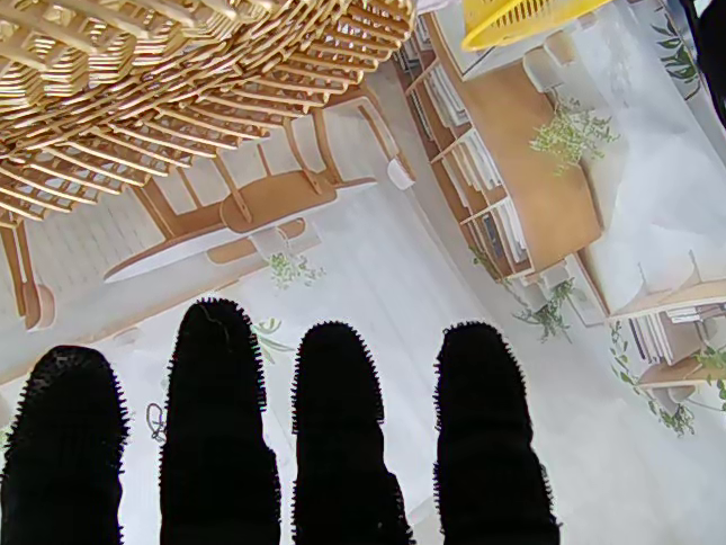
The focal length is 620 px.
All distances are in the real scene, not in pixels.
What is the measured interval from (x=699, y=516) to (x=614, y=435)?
248mm

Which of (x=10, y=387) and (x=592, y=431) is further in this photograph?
(x=592, y=431)

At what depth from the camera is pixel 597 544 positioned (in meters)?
0.907

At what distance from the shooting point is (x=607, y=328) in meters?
1.104

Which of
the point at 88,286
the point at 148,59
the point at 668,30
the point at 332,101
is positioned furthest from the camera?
the point at 668,30

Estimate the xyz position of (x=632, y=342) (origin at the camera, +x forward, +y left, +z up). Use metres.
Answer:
(1.122, -0.493, -0.130)

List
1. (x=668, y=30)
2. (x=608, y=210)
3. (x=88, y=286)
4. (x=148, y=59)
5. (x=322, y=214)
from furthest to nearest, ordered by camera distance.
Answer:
(x=668, y=30), (x=608, y=210), (x=322, y=214), (x=88, y=286), (x=148, y=59)

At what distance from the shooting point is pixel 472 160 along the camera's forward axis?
3.406 ft

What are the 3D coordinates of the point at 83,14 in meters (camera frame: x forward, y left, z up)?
(0.181, 0.080, 0.074)

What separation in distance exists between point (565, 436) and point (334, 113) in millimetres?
606

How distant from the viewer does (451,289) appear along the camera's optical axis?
918 mm

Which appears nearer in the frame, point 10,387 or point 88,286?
point 10,387

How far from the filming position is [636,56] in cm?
116.8

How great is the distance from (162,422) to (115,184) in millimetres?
343

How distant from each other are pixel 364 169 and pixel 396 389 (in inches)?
12.99

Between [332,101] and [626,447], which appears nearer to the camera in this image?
[332,101]

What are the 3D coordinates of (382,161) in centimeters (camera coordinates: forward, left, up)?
(94.5, -2.9, 16.7)

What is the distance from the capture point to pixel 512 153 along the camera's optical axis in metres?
1.058

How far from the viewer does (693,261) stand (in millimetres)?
1167

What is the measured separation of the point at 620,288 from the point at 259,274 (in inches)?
27.71

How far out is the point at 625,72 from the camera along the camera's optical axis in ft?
3.735

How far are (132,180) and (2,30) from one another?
0.738 ft

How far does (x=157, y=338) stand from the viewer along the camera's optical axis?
67.4 cm
